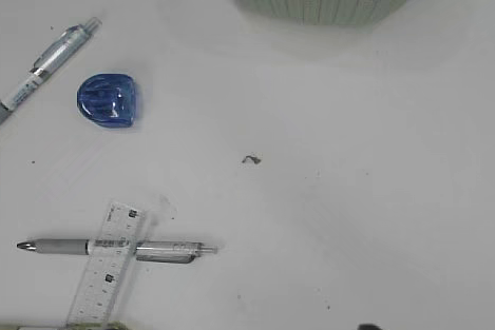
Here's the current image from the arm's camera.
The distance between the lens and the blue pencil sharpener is fifteen inches.
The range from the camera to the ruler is fifteen inches.
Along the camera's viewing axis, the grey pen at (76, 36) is fifteen inches out.
